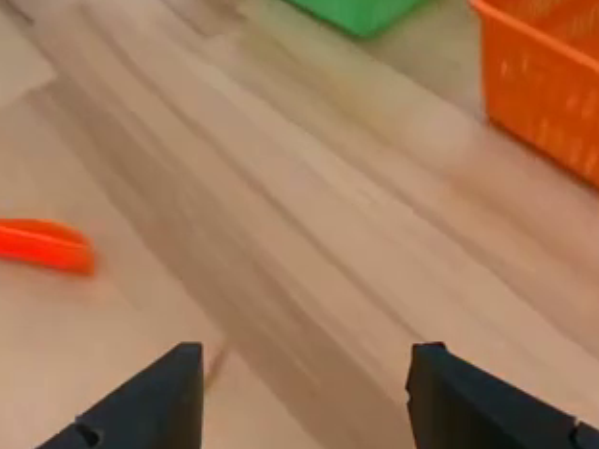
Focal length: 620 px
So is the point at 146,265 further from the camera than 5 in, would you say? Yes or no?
yes
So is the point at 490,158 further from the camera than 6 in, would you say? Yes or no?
yes
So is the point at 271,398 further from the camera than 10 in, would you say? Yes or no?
no
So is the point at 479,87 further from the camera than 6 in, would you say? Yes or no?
yes
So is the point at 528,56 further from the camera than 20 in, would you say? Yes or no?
no
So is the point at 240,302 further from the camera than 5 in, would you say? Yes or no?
yes
